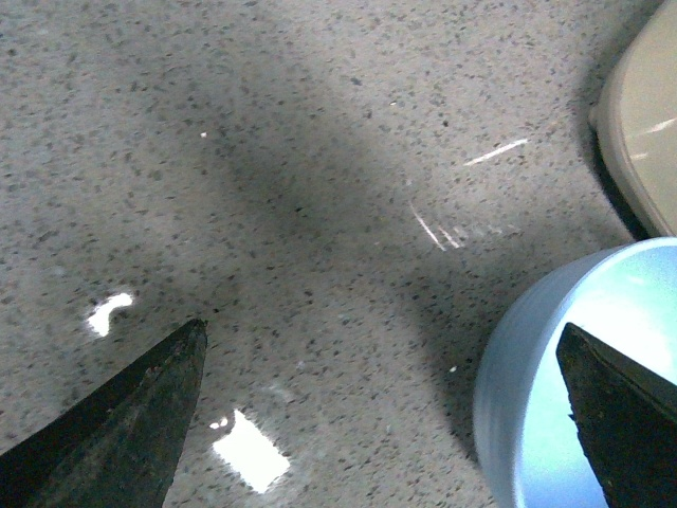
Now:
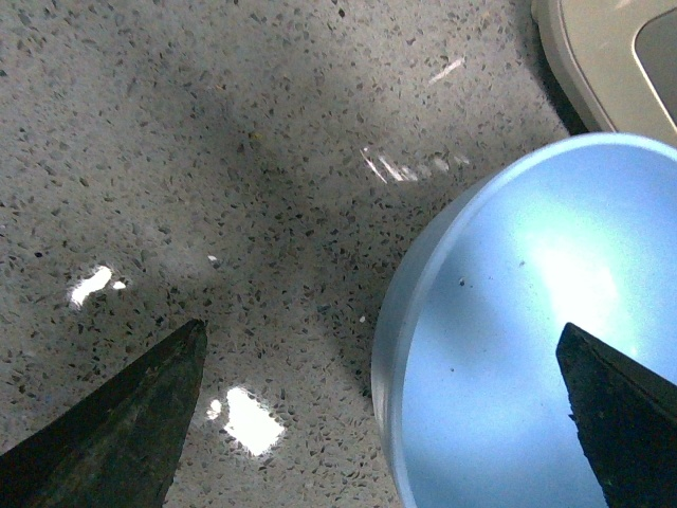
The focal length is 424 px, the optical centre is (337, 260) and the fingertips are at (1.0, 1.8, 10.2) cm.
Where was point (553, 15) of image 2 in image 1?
[613, 127]
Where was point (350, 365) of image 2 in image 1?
[442, 408]
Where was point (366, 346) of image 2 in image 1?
[455, 392]
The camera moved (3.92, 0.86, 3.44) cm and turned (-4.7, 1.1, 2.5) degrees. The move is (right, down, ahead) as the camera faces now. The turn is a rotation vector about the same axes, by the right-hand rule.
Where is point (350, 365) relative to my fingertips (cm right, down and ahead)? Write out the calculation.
Match in image 1: (442, 408)
Lens distortion: small
Corrected for the turn = (442, 408) rotated by (4.7, -1.1, -2.5) degrees = (436, 365)
Disparity in x = 436 − 350 = 86 px
Pixels from centre = 436 − 337 = 99 px
Depth = (focal length × move right − pixels from centre × move ahead) ÷ disparity = (424 × 3.92 − 99 × 3.44) ÷ 86 = (1662.08 − 340.56) ÷ 86 = 1321.52 ÷ 86 = 15.4 cm
Right of the camera = (x − centre x) × depth ÷ focal length = (350 − 337) × 15.4 ÷ 424 = 0.5 cm
Down from the camera = (y − centre y) × depth ÷ focal length = (365 − 260) × 15.4 ÷ 424 = 3.8 cm
From the fingertips = (right, down, depth) − fingertips = (0.5, 3.8, 15.4) − (1.0, 1.8, 10.2) = (-0.5, 2.0, 5.2) cm
Between the fingers? no
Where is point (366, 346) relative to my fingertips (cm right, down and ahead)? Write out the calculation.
Match in image 1: (455, 392)
Lens distortion: small
Corrected for the turn = (455, 392) rotated by (4.7, -1.1, -2.5) degrees = (449, 349)
Disparity in x = 449 − 366 = 83 px
Pixels from centre = 449 − 337 = 112 px
Depth = (focal length × move right − pixels from centre × move ahead) ÷ disparity = (424 × 3.92 − 112 × 3.44) ÷ 83 = (1662.08 − 385.28) ÷ 83 = 1276.8 ÷ 83 = 15.4 cm
Right of the camera = (x − centre x) × depth ÷ focal length = (366 − 337) × 15.4 ÷ 424 = 1.1 cm
Down from the camera = (y − centre y) × depth ÷ focal length = (346 − 260) × 15.4 ÷ 424 = 3.1 cm
From the fingertips = (right, down, depth) − fingertips = (1.1, 3.1, 15.4) − (1.0, 1.8, 10.2) = (0.1, 1.3, 5.2) cm
Between the fingers? no
